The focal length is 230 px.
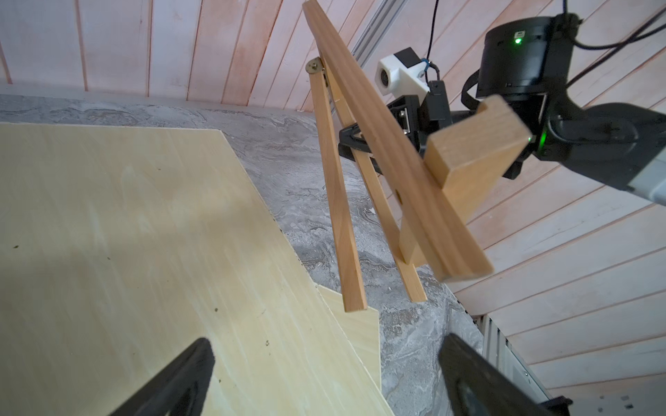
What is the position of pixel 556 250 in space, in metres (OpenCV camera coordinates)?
(0.491, 0.076, 0.498)

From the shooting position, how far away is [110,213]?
0.21 metres

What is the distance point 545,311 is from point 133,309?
2.509 ft

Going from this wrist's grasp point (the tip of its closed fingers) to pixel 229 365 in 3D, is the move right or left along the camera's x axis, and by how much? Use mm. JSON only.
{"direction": "left", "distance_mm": 84}

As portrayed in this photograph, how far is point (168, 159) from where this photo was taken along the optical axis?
269 mm

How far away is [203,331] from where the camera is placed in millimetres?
199

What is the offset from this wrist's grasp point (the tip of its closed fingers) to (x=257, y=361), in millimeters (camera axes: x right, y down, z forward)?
(-64, 76, 116)

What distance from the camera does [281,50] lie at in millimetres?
487

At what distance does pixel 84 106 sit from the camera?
30.4 centimetres

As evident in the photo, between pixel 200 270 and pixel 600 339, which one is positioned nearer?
pixel 200 270

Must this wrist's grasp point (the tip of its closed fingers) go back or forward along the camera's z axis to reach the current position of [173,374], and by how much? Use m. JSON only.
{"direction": "back", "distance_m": 0.023}

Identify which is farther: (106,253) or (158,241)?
(158,241)

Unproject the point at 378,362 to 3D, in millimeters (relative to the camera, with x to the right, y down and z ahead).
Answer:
(75, 207, 342)

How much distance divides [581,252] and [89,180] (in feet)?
2.60

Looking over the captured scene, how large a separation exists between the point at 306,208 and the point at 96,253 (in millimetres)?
289

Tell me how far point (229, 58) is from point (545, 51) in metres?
0.45

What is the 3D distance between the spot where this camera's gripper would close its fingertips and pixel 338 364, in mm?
191

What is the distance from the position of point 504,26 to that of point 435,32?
412 millimetres

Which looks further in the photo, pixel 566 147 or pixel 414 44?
pixel 414 44

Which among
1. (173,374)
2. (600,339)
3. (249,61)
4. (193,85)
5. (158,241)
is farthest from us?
(600,339)

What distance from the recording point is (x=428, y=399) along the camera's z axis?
36.0 centimetres

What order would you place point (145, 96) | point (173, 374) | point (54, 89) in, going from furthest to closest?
point (145, 96) > point (54, 89) > point (173, 374)

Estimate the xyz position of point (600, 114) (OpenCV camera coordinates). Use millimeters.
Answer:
(234, -78, 200)

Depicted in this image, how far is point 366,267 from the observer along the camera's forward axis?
0.44m

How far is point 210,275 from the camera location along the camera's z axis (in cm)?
22.6

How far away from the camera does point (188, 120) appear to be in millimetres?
391

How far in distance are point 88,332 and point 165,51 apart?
368 millimetres
